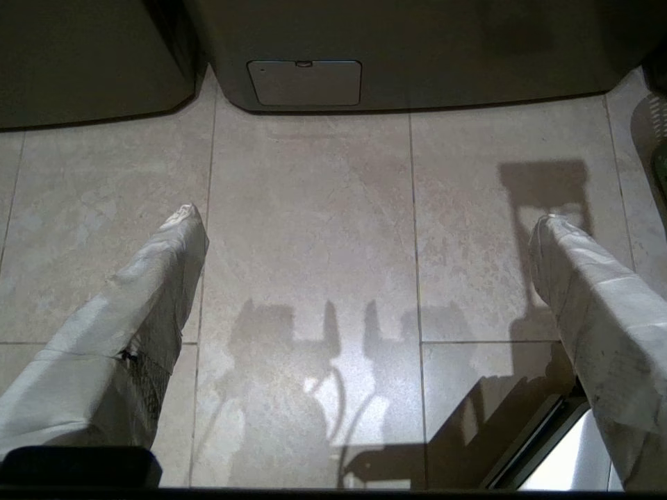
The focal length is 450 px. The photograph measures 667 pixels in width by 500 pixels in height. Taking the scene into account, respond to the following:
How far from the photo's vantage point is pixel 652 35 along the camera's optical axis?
2.005 feet

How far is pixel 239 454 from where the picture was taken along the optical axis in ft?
2.046

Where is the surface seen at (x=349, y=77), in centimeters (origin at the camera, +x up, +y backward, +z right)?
(25.2, -65.3, 2.4)

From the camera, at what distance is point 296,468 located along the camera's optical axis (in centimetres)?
61.9

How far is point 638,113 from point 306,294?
626 mm

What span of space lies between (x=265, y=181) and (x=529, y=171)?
42.8cm

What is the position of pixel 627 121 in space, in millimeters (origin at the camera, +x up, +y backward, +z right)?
(214, -742, 488)

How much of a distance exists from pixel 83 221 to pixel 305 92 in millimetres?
410

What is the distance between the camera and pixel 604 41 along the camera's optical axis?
2.006ft

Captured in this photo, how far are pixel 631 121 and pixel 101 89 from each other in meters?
0.847

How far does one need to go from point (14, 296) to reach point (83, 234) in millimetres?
140

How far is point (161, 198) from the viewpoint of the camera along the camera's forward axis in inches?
28.42

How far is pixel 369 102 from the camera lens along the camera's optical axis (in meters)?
0.715

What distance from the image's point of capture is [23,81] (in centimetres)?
63.2

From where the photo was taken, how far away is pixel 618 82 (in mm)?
717

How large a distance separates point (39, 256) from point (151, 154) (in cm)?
23.9

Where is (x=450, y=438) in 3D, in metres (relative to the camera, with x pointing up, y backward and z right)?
(-0.265, -0.627, 0.165)

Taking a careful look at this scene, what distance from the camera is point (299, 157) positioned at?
2.431ft
